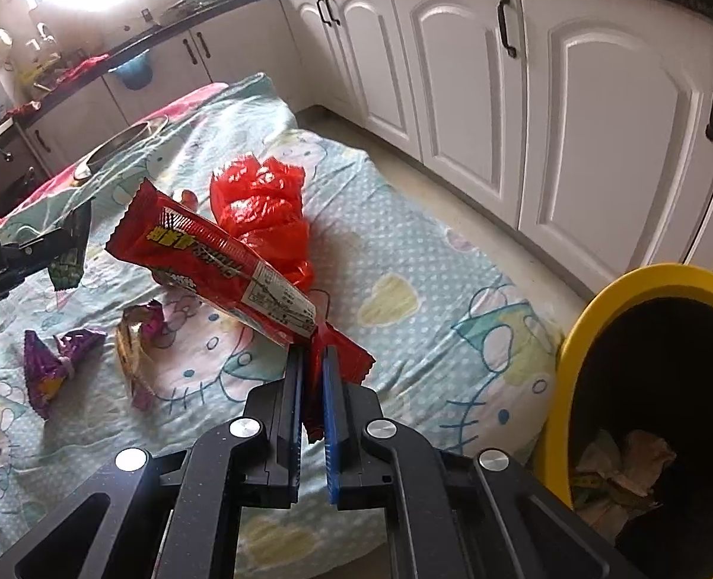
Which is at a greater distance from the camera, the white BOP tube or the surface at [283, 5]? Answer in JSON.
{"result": null}
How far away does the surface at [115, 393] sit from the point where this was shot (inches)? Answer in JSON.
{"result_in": 7.6}
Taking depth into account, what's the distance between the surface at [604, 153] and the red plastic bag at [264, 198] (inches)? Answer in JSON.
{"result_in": 22.8}
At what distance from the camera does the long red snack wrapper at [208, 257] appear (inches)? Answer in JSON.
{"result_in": 3.8}
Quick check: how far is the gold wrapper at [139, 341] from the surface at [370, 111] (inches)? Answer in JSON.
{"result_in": 48.3}
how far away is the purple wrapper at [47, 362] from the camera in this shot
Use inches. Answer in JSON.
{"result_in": 7.3}
